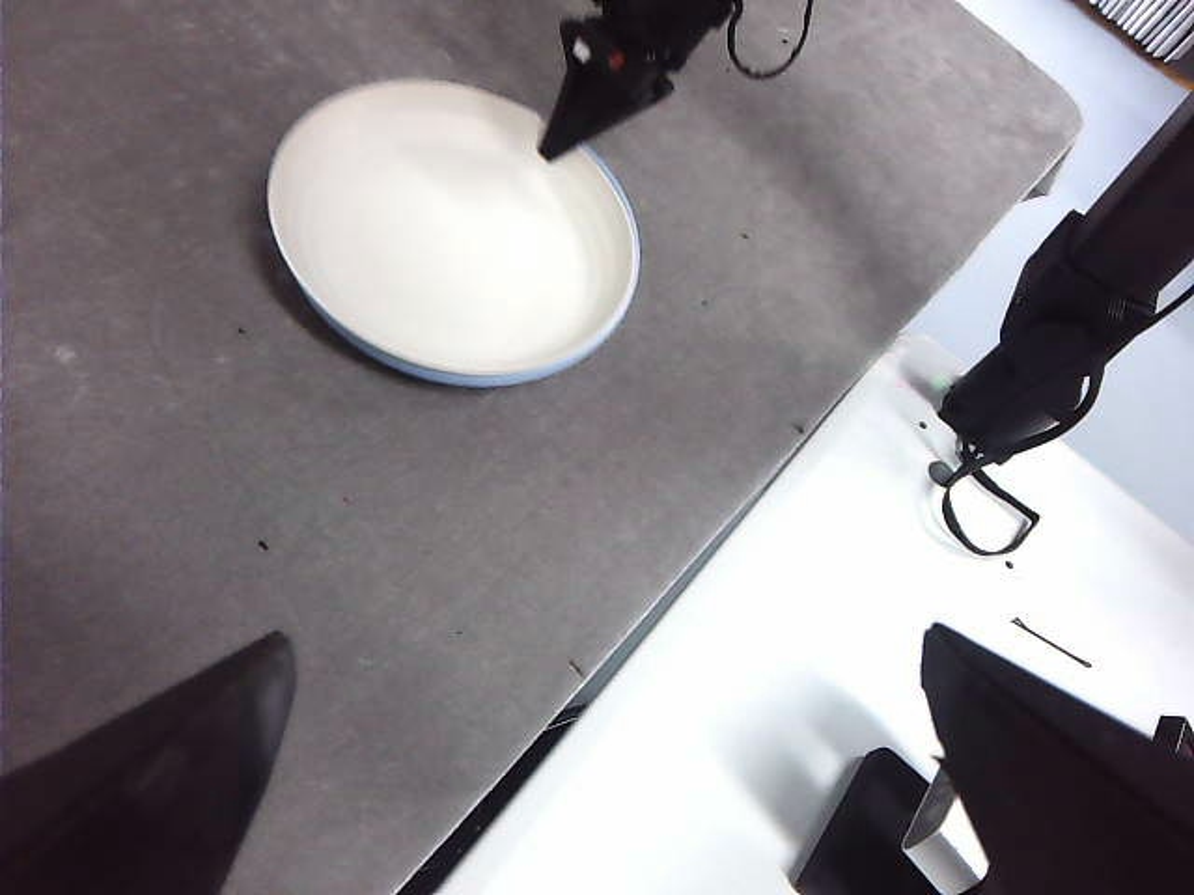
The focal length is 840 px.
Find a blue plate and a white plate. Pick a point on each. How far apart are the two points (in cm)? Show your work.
Blue plate: pixel (448, 371), depth ≈ 45.5 cm
White plate: pixel (441, 224), depth ≈ 51.5 cm
Gap across the image ≈ 9.6 cm
Depth gap = 51.5 - 45.5 = 6.0 cm
Distance = sqrt(gap across the image^2 + depth gap^2) = sqrt(9.6^2 + 6.0^2) = 11.3 cm
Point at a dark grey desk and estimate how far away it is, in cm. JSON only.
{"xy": [747, 224], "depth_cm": 62.8}
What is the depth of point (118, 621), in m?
0.360
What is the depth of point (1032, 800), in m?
0.094
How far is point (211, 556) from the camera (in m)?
0.385
